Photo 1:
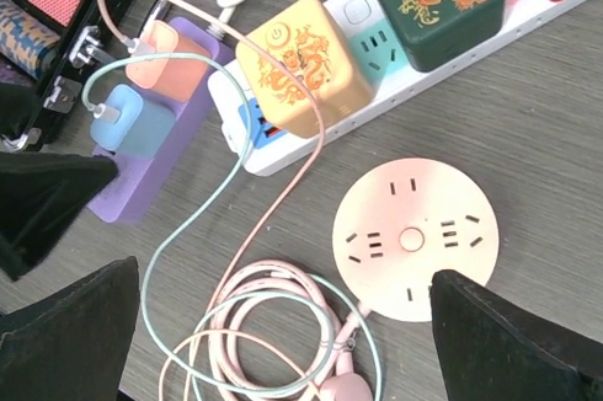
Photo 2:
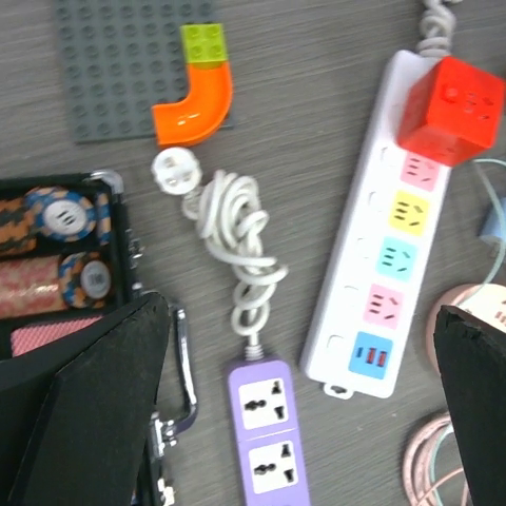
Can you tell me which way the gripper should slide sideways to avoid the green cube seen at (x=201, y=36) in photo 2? Right.
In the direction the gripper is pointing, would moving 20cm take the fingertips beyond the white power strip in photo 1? No.
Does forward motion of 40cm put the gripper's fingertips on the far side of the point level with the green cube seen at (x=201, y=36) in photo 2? Yes.
